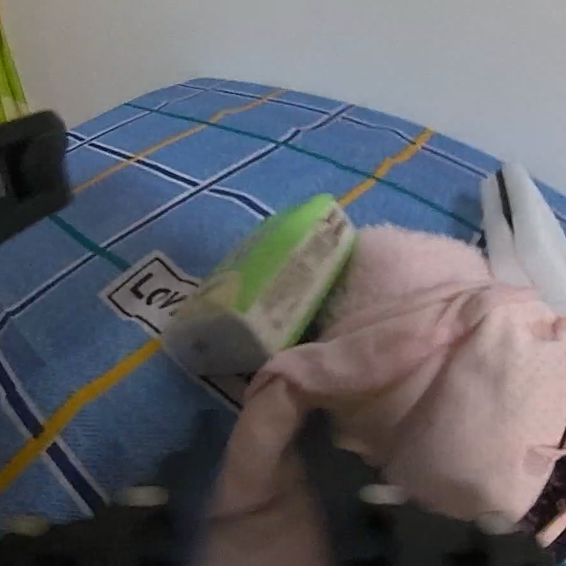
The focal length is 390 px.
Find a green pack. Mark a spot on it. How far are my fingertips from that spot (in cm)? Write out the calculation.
Where the fingertips would meet: at (263, 428), depth ≈ 12.9 cm
Green pack: at (277, 283), depth ≈ 10.0 cm
Forward = object depth - fingertip depth = 10.0 - 12.9 = -2.9 cm
Right of the fingertips ≈ 0.3 cm
Down from the fingertips ≈ -4.6 cm
Total distance = √(forward² + right² + down²) = √((-2.9)² + 0.3² + (-4.6)²) = 5.4 cm
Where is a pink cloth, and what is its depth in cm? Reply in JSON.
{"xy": [431, 360], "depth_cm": 9.3}
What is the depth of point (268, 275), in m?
0.099
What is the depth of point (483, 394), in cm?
8.3
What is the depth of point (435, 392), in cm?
8.9
